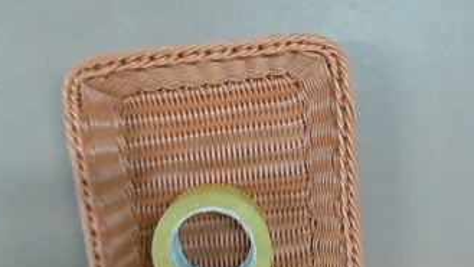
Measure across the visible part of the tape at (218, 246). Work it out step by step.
Real span ≈ 10.7 cm
Opposite edges: (151, 246), (271, 246)
Apparent span = 271 − 151 = 120 px
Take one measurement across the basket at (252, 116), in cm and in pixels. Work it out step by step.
Real span ≈ 24.1 cm
Opposite edges: (87, 241), (358, 214)
Apparent span = √((358 − 87)² + (241 − 214)²) = 272 px
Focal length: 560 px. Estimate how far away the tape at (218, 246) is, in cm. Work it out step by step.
Distance from the camera = focal length × real span ÷ apparent span = 560 × 10.7 ÷ 120 = 49.9 cm
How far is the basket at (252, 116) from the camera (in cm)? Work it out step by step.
Distance from the camera = focal length × real span ÷ apparent span = 560 × 24.1 ÷ 272 = 49.6 cm
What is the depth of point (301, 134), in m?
0.533
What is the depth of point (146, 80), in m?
0.501
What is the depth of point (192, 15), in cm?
51.0
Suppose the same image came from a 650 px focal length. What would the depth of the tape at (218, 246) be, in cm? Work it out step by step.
Distance from the camera = focal length × real span ÷ apparent span = 650 × 10.7 ÷ 120 = 58.0 cm
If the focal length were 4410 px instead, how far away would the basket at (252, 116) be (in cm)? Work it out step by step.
Distance from the camera = focal length × real span ÷ apparent span = 4410 × 24.1 ÷ 272 = 390.7 cm
